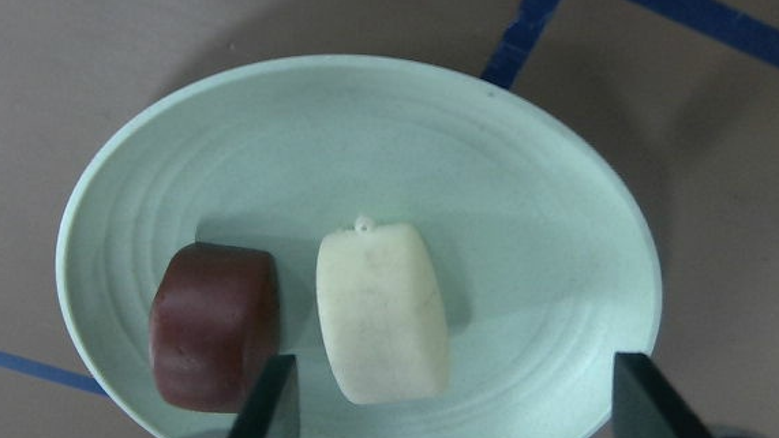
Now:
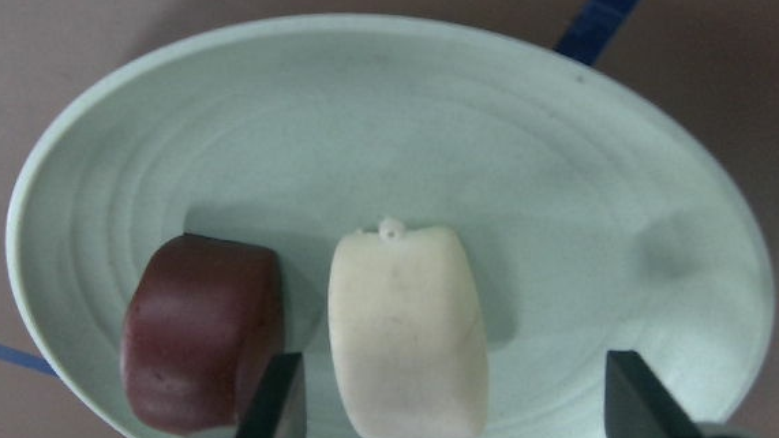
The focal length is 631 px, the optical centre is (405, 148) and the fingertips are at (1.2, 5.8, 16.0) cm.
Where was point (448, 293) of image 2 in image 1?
[409, 269]
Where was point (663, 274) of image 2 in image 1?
[583, 257]
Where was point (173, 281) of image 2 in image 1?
[190, 274]
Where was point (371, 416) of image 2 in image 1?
[354, 374]
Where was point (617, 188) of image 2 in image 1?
[538, 186]
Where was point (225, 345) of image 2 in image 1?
[234, 324]
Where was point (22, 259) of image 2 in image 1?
[68, 265]
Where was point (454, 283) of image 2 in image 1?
[415, 261]
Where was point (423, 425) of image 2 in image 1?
[396, 379]
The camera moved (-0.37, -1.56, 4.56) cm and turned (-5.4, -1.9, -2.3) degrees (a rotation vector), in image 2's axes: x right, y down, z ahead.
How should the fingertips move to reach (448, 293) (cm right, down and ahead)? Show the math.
Same point in image 1: (409, 269)
Lens distortion: small
With the camera's turn undone = (409, 269) rotated by (5.4, 1.9, 2.3) degrees = (426, 209)
Shift in y = 209 - 293 = -84 px
Pixels from centre = 209 - 148 = 61 px
Depth = (focal length * move down - pixels from centre * move ahead) / shift = (631 * (-1.56) - 61 * 4.56) / (-84) = (-984.36 - 278.16) / (-84) = -1262.52 / (-84) = 15.0 cm
Right of the camera = (x - centre x) * depth / focal length = (448 - 405) * 15.0 / 631 = 1.0 cm
Down from the camera = (y - centre y) * depth / focal length = (293 - 148) * 15.0 / 631 = 3.4 cm
Offset = (right, down, depth) - fingertips = (1.0, 3.4, 15.0) - (1.2, 5.8, 16.0) = (-0.2, -2.4, -1.0) cm
Would the fingertips close on that exact spot? no
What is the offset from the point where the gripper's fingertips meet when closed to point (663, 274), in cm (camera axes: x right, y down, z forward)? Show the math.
Same point in image 1: (583, 257)
Lens distortion: small
With the camera's turn undone = (583, 257) rotated by (5.4, 1.9, 2.3) degrees = (600, 205)
Shift in y = 205 - 274 = -69 px
Pixels from centre = 205 - 148 = 57 px
Depth = (focal length * move down - pixels from centre * move ahead) / shift = (631 * (-1.56) - 57 * 4.56) / (-69) = (-984.36 - 259.92) / (-69) = -1244.28 / (-69) = 18.0 cm
Right of the camera = (x - centre x) * depth / focal length = (663 - 405) * 18.0 / 631 = 7.4 cm
Down from the camera = (y - centre y) * depth / focal length = (274 - 148) * 18.0 / 631 = 3.6 cm
Offset = (right, down, depth) - fingertips = (7.4, 3.6, 18.0) - (1.2, 5.8, 16.0) = (6.2, -2.2, 2.0) cm
Would the fingertips close on that exact spot? no
